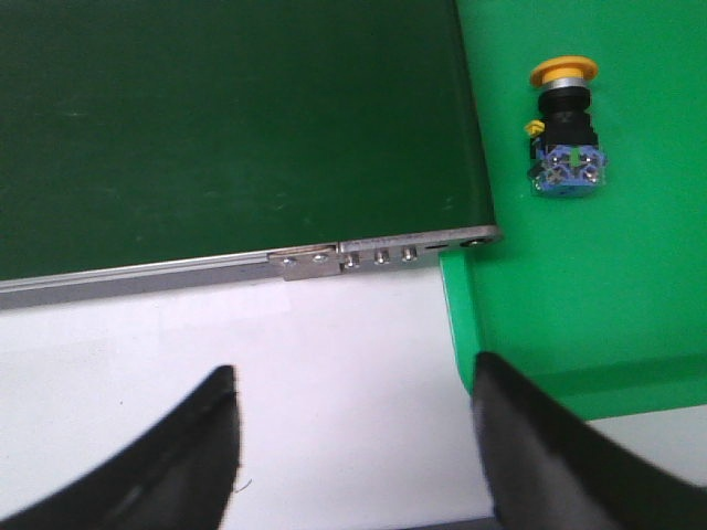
If the gripper's lateral error is its position minus the button at (566, 131)'s, with rightward positive in the camera view, is that error negative or positive? negative
If I push the button at (566, 131) from its left side, will it move toward the centre or away from the centre of the photo? away from the centre
